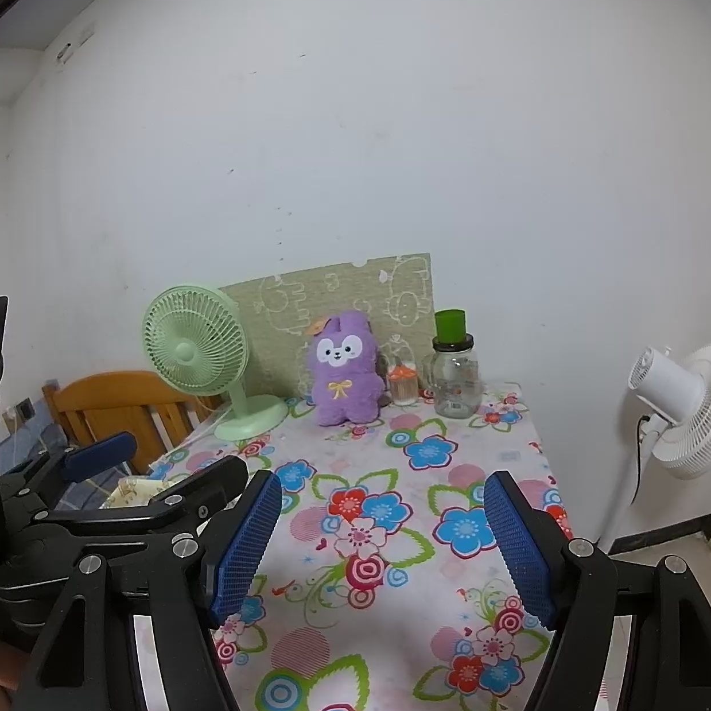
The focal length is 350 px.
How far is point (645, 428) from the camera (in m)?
0.56
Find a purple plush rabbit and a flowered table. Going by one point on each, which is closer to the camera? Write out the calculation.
Purple plush rabbit: pixel (343, 370), depth ≈ 64.8 cm
Flowered table: pixel (384, 571), depth ≈ 35.1 cm
Depths: 35.1 < 64.8
Closer: flowered table
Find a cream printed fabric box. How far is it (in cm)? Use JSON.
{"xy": [135, 486], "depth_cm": 39.5}
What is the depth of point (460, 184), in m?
0.58
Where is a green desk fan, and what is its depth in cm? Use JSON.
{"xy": [201, 358], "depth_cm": 55.4}
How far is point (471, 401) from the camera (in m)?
0.61
